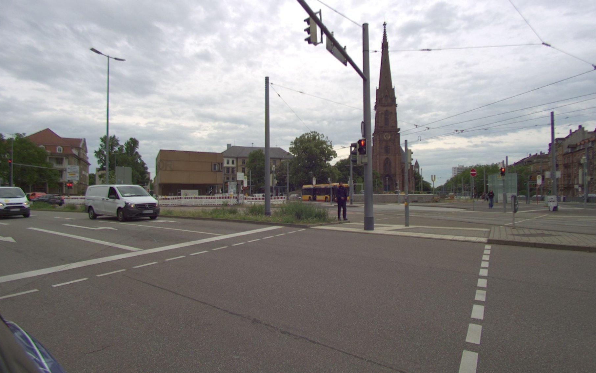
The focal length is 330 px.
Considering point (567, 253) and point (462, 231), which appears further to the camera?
point (462, 231)

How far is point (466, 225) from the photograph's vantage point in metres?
13.3

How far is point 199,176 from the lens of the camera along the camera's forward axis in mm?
48964

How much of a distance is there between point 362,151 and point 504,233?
4819mm

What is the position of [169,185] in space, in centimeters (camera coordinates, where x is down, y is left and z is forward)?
(-21, 1995, 5052)

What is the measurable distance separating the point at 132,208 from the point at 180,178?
106ft

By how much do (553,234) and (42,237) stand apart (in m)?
15.2

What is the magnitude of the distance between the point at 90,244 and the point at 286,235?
5592 millimetres

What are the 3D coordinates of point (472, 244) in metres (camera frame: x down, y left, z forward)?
(1.37, -4.23, 7.99)

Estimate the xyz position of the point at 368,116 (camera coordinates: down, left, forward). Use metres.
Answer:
(-2.41, -2.51, 11.61)

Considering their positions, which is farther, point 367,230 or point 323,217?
point 323,217

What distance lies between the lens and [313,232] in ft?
34.7

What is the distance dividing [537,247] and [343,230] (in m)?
5.35

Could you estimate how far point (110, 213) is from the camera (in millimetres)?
16818

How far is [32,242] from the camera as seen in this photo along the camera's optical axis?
9.69 metres

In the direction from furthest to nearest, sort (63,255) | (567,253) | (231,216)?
(231,216) → (63,255) → (567,253)

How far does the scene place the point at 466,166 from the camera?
26.0m

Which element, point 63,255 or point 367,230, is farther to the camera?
point 367,230

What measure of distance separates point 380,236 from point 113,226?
11275mm

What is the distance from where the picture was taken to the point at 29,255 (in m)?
7.50

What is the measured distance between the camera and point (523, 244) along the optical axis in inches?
311

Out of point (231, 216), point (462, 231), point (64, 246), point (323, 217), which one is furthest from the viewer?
point (231, 216)

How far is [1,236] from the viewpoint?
11.3 m
